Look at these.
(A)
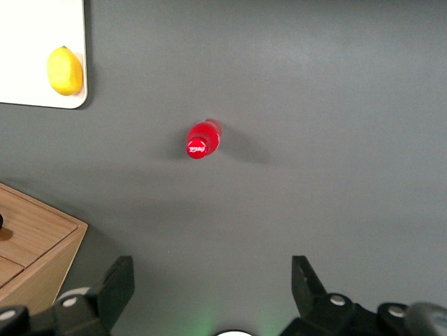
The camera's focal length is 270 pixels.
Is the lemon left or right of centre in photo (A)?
Left
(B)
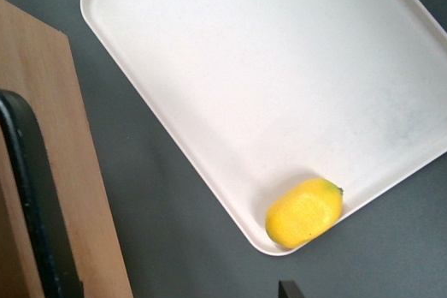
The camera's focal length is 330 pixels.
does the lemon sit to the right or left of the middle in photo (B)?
Right
